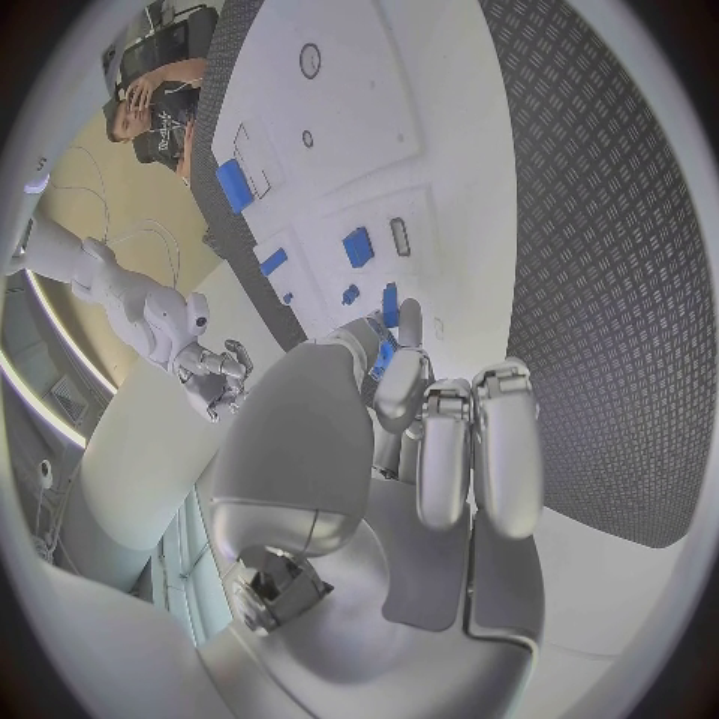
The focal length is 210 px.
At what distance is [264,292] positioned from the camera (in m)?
0.472

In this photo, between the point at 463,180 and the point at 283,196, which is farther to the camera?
the point at 283,196

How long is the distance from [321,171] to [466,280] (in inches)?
5.17

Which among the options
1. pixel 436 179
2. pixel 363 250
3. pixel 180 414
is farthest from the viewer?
pixel 180 414

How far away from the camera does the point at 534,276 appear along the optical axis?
0.095 metres

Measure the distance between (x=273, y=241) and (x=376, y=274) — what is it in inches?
6.59

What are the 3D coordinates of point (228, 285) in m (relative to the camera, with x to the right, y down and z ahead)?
(-0.991, -0.457, 1.271)

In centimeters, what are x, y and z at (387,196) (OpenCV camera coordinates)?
(1.7, -9.0, 12.0)

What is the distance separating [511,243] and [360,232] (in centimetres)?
10.6

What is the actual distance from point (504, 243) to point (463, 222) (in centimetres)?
2.6

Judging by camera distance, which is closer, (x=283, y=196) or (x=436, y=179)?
(x=436, y=179)

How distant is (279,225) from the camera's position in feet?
0.764

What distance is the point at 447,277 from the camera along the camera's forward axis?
0.440ft

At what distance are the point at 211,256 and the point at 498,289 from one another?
9.707 feet

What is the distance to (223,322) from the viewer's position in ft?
4.219

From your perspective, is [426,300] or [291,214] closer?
[426,300]

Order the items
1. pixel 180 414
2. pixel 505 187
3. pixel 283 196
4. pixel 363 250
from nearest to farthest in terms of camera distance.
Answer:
pixel 505 187 < pixel 363 250 < pixel 283 196 < pixel 180 414

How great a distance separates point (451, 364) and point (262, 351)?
1.657m

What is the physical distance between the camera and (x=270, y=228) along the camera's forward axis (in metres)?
0.252

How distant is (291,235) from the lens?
0.221 m

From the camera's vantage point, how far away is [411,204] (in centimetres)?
11.4

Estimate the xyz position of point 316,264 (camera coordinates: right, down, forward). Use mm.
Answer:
(-56, -97, 235)

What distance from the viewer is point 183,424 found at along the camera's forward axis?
3.623ft
